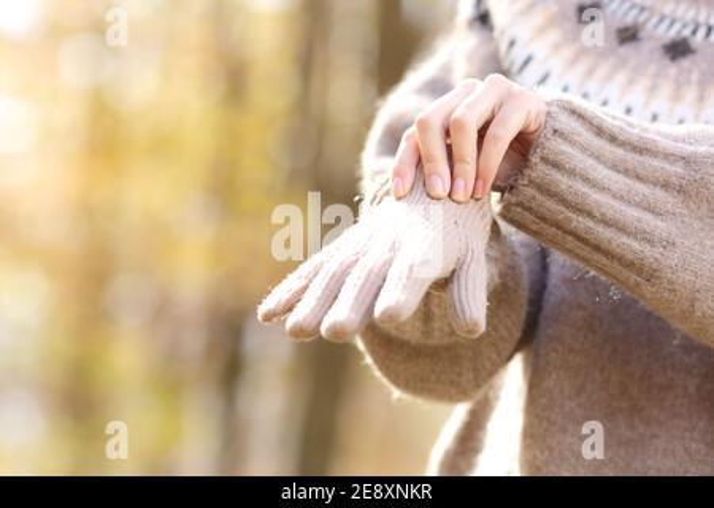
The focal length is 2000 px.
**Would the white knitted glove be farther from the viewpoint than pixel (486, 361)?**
No

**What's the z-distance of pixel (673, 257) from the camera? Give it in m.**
1.66 metres

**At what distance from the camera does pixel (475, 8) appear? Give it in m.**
2.07 metres

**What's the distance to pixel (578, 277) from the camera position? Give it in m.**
1.91 metres

